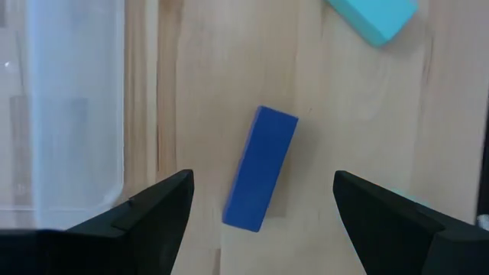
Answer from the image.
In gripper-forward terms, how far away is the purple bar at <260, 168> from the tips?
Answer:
1.7 inches
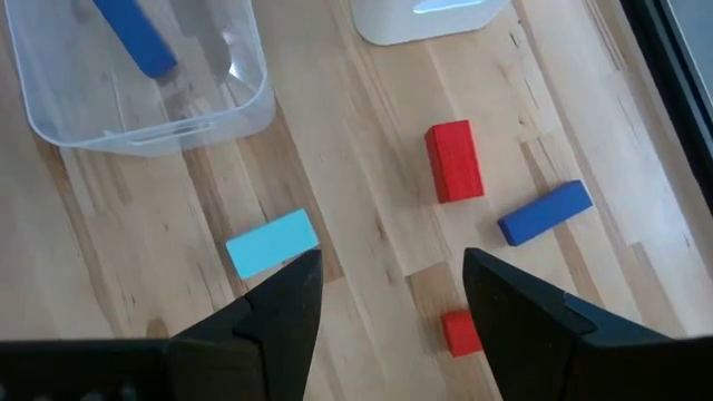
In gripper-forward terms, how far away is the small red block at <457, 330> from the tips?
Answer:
5.2 inches
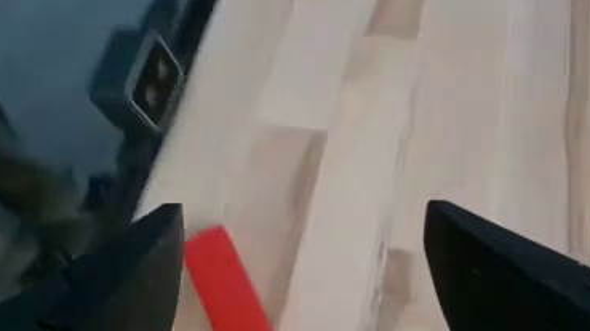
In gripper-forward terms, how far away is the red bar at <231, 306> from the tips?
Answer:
4.4 inches
